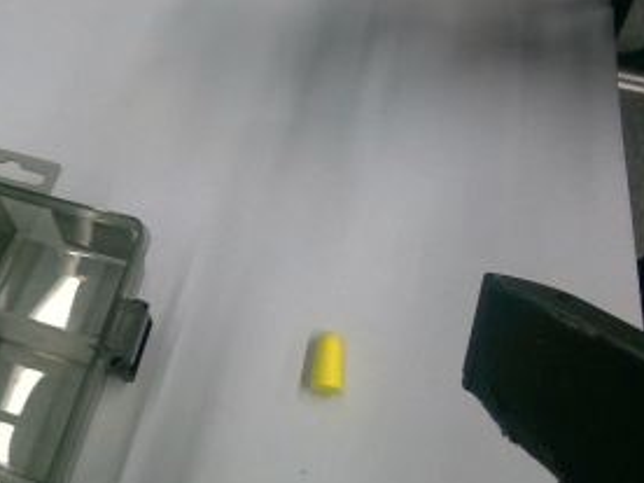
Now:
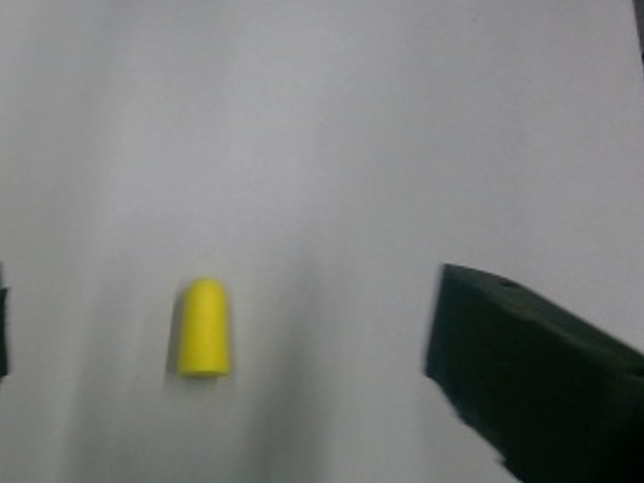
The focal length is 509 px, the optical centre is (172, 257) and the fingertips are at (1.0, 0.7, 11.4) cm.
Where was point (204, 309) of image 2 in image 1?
[329, 345]
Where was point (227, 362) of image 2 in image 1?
[341, 383]
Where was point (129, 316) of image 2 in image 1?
[278, 348]
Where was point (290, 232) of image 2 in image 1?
[385, 306]
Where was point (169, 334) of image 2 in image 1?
[302, 363]
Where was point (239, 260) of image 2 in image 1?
[350, 321]
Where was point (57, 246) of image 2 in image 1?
[236, 299]
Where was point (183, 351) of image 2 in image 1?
[313, 372]
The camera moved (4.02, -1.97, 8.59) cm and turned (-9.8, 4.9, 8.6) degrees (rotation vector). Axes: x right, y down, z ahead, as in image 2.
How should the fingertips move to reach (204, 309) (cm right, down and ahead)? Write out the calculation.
Match in image 1: (329, 345)
Lens distortion: small
Without the rotation = (329, 345) rotated by (9.8, -4.9, -8.6) degrees = (286, 236)
Disparity in x = 286 - 204 = 82 px
Pixels from centre = 286 - 172 = 114 px
Depth = (focal length * move right - pixels from centre * move ahead) / disparity = (509 * 4.02 - 114 * 8.59) / 82 = (2046.18 - 979.26) / 82 = 1066.92 / 82 = 13.0 cm
Right of the camera = (x - centre x) * depth / focal length = (204 - 172) * 13.0 / 509 = 0.8 cm
Down from the camera = (y - centre y) * depth / focal length = (309 - 257) * 13.0 / 509 = 1.3 cm
Offset = (right, down, depth) - fingertips = (0.8, 1.3, 13.0) - (1.0, 0.7, 11.4) = (-0.2, 0.6, 1.6) cm
Between the fingers? maybe
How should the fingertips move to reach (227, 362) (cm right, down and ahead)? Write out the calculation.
Match in image 1: (341, 383)
Lens distortion: small
Without the rotation = (341, 383) rotated by (9.8, -4.9, -8.6) degrees = (300, 270)
Disparity in y = 270 - 362 = -92 px
Pixels from centre = 270 - 257 = 13 px
Depth = (focal length * move down - pixels from centre * move ahead) / disparity = (509 * (-1.97) - 13 * 8.59) / (-92) = (-1002.73 - 111.67) / (-92) = -1114.4 / (-92) = 12.1 cm
Right of the camera = (x - centre x) * depth / focal length = (227 - 172) * 12.1 / 509 = 1.3 cm
Down from the camera = (y - centre y) * depth / focal length = (362 - 257) * 12.1 / 509 = 2.5 cm
Offset = (right, down, depth) - fingertips = (1.3, 2.5, 12.1) - (1.0, 0.7, 11.4) = (0.3, 1.8, 0.7) cm
Between the fingers? no
